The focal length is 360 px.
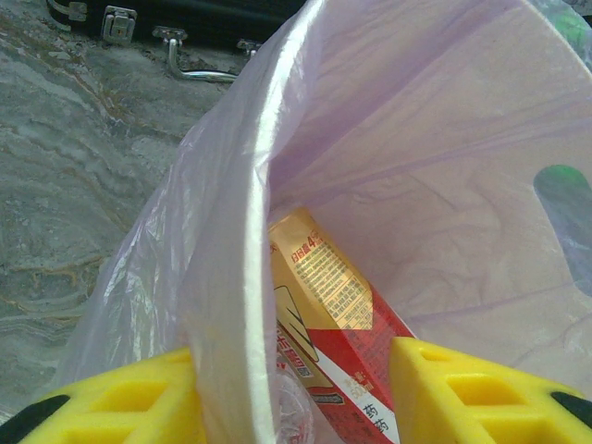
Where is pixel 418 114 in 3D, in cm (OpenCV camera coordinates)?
(7.2, -6.6, 21.9)

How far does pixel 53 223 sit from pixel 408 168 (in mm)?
284

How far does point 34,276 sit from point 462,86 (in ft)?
1.078

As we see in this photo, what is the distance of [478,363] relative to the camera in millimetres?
73

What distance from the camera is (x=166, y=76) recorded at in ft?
1.266

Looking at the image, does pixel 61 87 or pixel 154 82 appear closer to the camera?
pixel 61 87

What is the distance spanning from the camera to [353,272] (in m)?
0.212

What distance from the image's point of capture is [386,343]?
0.657 feet

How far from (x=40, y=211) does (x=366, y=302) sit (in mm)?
269

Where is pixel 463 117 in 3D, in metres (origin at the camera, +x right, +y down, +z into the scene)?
(0.099, -0.063, 0.218)

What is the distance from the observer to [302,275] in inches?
7.77

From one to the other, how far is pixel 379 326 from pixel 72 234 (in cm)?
25.8

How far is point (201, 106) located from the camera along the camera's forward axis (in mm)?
400

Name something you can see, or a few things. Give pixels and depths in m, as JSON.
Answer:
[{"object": "labelled bottle", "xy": [334, 314], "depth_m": 0.196}]

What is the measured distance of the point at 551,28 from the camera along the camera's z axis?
164 mm

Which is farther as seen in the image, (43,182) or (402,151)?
(43,182)

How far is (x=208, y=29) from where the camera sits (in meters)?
0.384

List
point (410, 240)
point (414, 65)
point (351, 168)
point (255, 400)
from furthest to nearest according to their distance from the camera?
point (410, 240) → point (351, 168) → point (414, 65) → point (255, 400)
